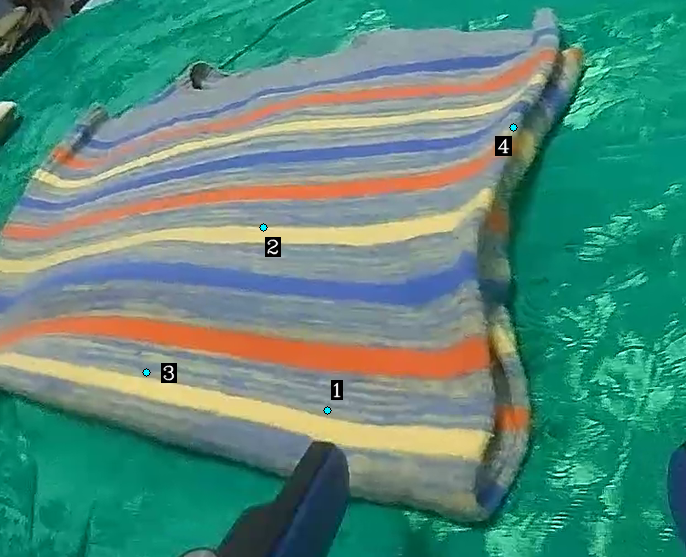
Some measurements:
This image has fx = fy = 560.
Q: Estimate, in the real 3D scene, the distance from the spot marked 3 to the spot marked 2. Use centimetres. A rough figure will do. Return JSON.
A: {"answer_cm": 8}
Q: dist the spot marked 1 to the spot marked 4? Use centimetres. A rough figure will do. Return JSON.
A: {"answer_cm": 14}
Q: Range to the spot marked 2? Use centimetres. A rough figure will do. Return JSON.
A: {"answer_cm": 25}
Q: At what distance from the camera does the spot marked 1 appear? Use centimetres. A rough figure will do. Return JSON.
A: {"answer_cm": 17}
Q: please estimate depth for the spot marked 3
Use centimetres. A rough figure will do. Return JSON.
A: {"answer_cm": 22}
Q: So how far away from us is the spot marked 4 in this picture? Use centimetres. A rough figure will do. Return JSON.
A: {"answer_cm": 22}
